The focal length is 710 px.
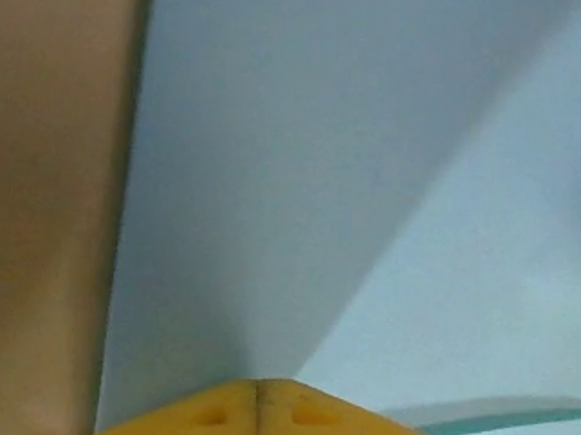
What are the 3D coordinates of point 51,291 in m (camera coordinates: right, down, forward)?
(-0.024, 0.007, 0.071)

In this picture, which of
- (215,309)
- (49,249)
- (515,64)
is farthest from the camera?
(515,64)

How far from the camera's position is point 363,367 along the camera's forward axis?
0.116 m

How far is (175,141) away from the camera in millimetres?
77

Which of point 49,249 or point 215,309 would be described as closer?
point 49,249

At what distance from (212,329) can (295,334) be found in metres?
0.016

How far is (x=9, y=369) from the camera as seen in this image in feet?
0.229

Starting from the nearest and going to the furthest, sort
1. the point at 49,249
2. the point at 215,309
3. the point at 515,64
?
the point at 49,249 < the point at 215,309 < the point at 515,64

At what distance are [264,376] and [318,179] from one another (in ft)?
0.092

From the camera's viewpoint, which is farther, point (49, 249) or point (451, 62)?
point (451, 62)

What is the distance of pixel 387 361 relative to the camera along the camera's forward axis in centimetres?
12.0

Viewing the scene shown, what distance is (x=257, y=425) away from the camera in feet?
0.261

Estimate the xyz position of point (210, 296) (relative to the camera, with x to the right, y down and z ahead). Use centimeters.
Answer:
(-1.0, 1.0, 8.8)

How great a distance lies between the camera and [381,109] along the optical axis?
10.1cm

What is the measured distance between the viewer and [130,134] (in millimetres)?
72

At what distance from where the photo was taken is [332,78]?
92mm

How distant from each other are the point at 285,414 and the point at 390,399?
0.046 metres

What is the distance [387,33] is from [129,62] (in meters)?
0.042

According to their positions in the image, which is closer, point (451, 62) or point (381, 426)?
point (381, 426)

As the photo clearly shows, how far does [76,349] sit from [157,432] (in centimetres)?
1.2

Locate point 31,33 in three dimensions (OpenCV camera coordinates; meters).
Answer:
(-0.023, -0.016, 0.060)

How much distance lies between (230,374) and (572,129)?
0.082 m

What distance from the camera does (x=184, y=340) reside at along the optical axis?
0.087 meters
